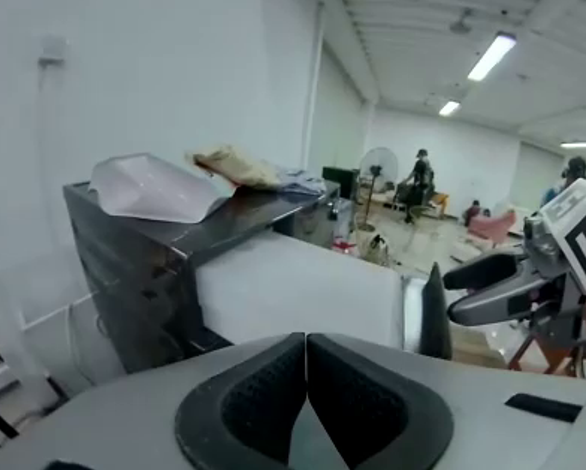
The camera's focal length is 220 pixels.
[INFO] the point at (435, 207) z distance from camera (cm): 462
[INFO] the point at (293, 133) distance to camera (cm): 190
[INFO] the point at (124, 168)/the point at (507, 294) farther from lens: point at (124, 168)
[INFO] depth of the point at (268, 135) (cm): 154
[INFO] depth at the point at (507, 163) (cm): 382
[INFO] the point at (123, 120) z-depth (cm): 67
